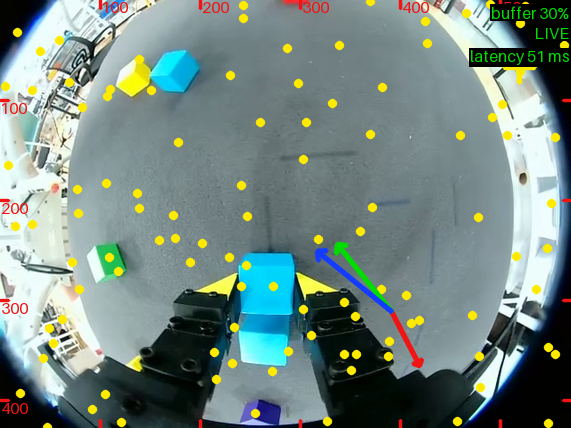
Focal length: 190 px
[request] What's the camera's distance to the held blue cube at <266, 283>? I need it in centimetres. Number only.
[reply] 9.2
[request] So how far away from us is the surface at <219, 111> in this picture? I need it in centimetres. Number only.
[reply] 12.9
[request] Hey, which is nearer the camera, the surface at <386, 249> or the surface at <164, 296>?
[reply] surface at <386, 249>
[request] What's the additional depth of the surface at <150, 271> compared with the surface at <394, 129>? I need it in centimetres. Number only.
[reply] 2.2
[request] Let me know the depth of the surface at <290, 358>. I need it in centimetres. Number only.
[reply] 11.7
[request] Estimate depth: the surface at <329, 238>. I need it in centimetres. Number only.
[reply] 11.7
